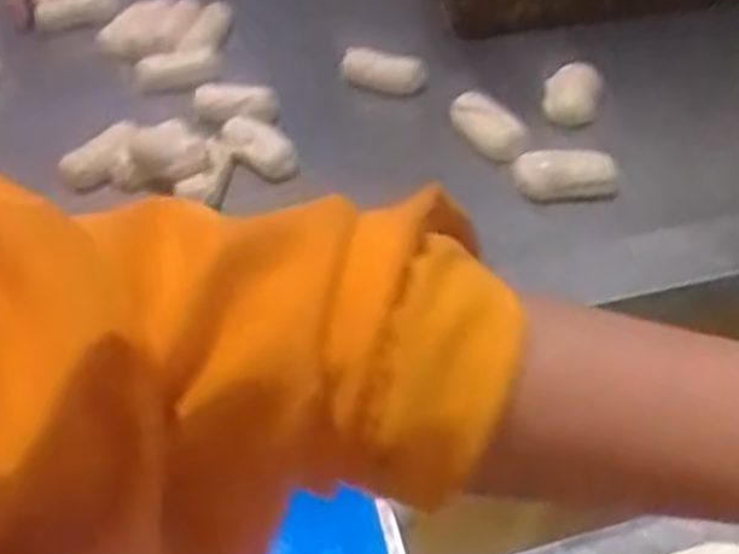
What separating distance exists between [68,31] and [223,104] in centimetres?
40.4

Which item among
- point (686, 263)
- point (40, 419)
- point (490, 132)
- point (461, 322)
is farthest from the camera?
point (490, 132)

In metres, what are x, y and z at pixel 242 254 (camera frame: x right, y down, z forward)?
(-0.037, -0.007, 0.265)

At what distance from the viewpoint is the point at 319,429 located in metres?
0.251

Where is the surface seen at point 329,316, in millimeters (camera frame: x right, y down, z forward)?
(-12, 11, 259)

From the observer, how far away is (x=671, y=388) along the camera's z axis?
0.836 ft

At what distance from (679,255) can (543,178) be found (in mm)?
130

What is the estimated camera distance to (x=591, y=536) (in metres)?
0.420

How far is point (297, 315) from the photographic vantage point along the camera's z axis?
261mm

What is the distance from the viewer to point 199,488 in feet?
0.934

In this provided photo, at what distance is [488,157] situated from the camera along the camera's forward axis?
33.28 inches

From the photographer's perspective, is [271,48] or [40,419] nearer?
[40,419]

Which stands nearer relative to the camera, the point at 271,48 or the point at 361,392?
the point at 361,392

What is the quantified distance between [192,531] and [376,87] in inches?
28.55

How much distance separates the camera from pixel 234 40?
1080 millimetres

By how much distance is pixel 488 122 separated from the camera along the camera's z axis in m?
0.837

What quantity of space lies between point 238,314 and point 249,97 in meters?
0.706

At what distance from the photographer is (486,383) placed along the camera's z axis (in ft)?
0.824

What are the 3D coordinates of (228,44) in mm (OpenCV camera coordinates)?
(-167, -277, 1081)

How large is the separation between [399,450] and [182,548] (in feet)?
0.322

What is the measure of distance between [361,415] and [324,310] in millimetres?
33

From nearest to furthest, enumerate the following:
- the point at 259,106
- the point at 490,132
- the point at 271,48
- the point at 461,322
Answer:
the point at 461,322 < the point at 490,132 < the point at 259,106 < the point at 271,48
